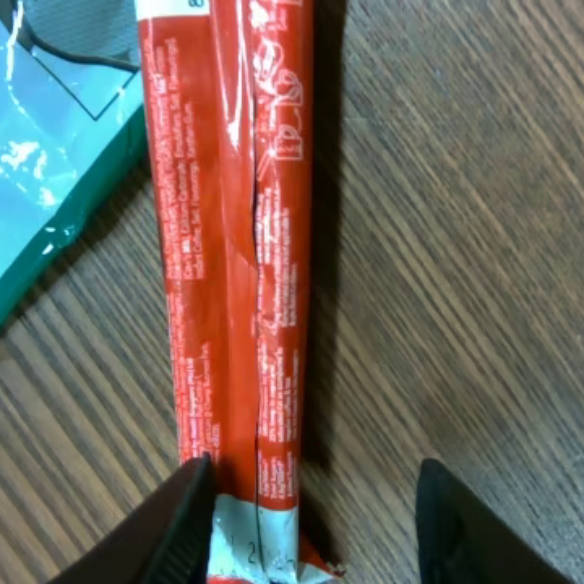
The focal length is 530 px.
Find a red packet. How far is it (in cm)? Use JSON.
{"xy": [227, 47], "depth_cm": 8.4}
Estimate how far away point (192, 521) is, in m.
0.079
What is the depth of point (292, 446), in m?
0.095
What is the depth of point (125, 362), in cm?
11.6
